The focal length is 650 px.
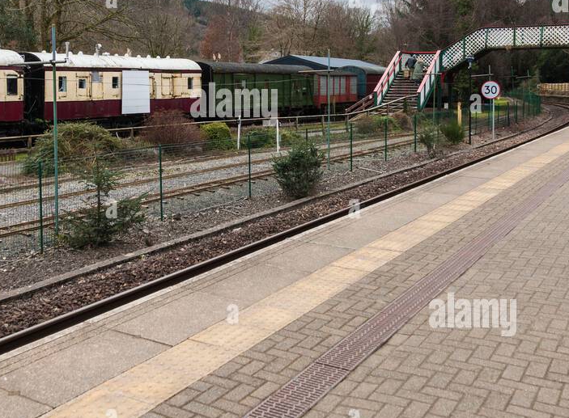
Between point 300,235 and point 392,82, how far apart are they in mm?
26610

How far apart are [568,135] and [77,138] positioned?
18.7 metres

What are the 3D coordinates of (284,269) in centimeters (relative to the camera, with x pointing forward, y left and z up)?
(813, 1, -74)

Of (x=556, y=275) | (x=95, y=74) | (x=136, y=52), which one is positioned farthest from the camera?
(x=136, y=52)

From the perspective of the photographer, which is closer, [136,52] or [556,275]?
[556,275]

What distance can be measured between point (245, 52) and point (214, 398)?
64101 millimetres

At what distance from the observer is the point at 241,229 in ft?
34.7

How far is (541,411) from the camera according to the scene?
4.59 meters

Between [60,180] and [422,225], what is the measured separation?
19.5 ft

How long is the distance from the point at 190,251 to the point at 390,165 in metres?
9.91

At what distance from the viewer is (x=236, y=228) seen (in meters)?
10.6

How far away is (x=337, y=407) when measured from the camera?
4654 millimetres

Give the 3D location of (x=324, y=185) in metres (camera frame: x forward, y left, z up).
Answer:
(14.44, -0.86, 0.53)

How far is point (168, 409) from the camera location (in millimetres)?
4622

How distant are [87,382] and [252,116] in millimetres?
26063

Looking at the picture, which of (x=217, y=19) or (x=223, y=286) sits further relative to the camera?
(x=217, y=19)

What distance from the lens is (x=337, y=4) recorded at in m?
67.8

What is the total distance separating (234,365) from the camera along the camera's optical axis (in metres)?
5.37

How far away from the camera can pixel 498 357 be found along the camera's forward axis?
5.50 metres

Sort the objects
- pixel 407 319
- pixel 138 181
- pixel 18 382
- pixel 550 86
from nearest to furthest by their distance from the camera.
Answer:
pixel 18 382 → pixel 407 319 → pixel 138 181 → pixel 550 86

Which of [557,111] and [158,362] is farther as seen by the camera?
[557,111]

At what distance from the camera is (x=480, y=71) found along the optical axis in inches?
1500

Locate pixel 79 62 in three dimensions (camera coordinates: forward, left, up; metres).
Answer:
(22.24, 7.28, 5.19)
